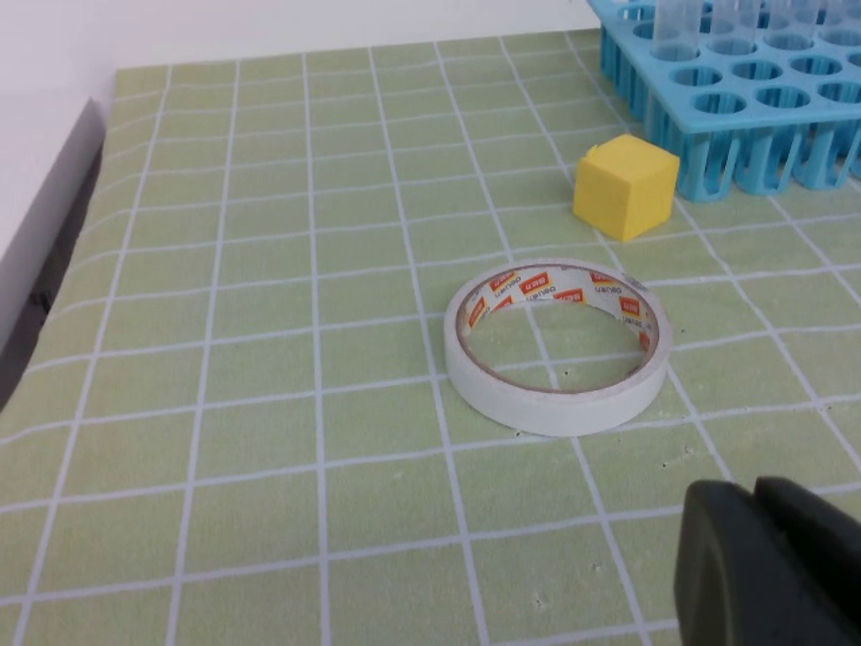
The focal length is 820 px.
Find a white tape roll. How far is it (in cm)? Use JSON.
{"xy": [560, 413], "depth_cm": 32.8}
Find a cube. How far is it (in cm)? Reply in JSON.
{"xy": [626, 175], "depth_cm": 42.4}
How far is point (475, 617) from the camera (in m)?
0.274
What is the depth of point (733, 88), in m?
0.463
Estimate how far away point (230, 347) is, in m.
0.387
